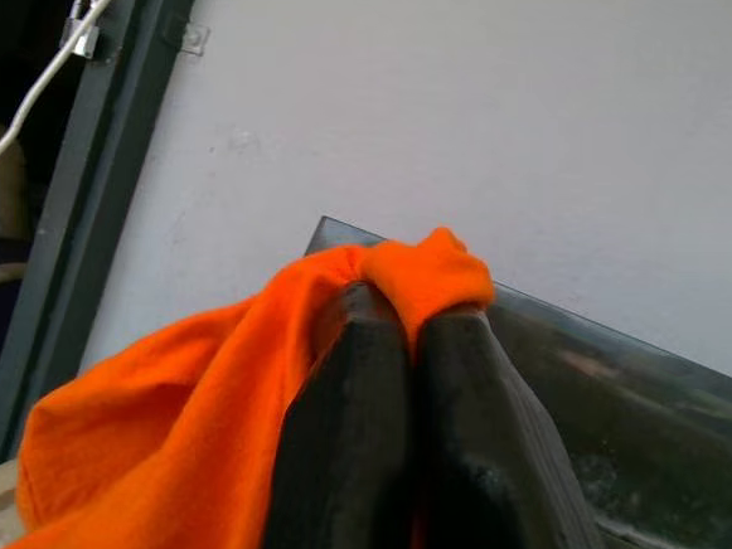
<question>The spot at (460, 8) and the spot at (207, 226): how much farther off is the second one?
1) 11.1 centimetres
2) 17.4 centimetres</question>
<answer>1) 11.1 centimetres</answer>
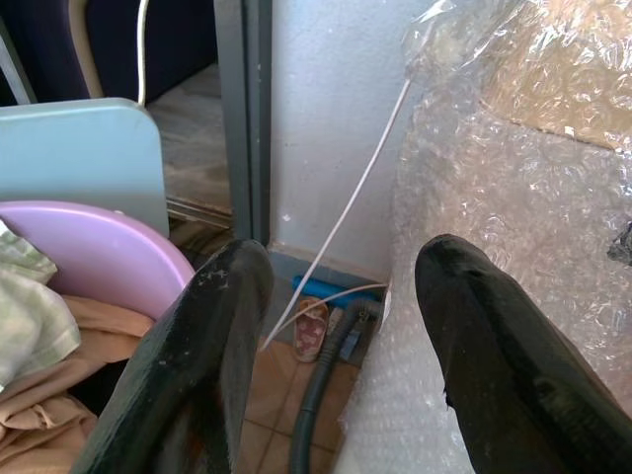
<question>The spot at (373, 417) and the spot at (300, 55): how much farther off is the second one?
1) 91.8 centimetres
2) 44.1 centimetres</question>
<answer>2) 44.1 centimetres</answer>
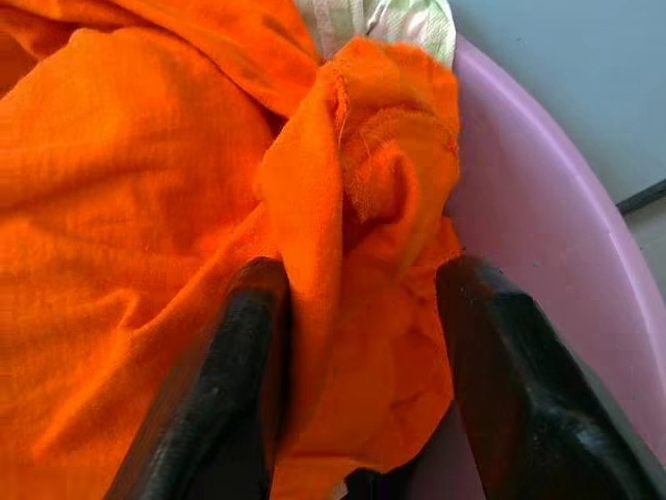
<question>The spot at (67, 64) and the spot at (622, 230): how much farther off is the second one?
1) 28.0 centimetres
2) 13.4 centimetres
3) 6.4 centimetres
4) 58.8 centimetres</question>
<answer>3) 6.4 centimetres</answer>
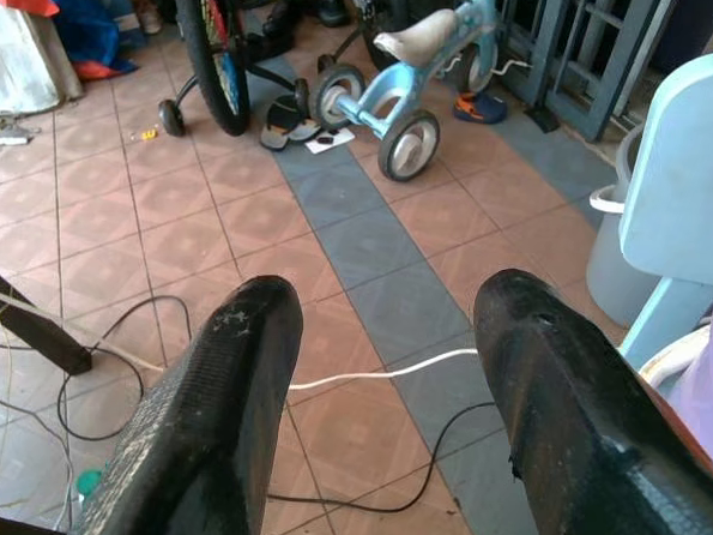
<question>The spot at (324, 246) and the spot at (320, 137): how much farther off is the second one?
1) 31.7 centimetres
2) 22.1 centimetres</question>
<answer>2) 22.1 centimetres</answer>
